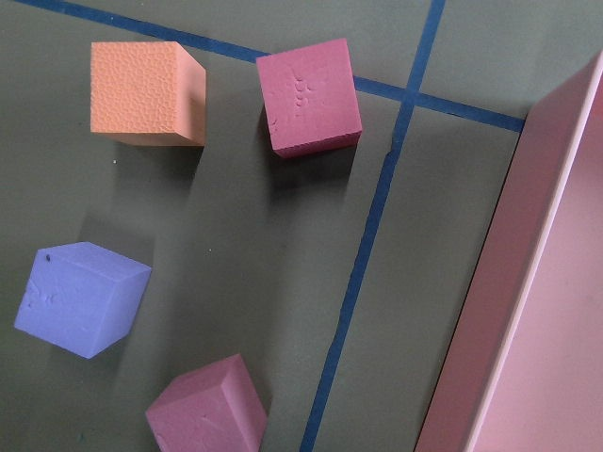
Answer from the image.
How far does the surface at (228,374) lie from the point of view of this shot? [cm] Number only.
31.4
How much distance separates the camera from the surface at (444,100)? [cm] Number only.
33.0
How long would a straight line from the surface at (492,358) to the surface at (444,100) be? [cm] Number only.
18.9
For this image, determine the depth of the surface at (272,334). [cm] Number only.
34.9
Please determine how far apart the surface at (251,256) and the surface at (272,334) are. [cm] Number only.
6.5
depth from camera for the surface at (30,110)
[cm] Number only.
35.6
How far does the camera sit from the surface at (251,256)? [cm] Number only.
34.7
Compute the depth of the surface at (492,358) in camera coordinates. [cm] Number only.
24.6
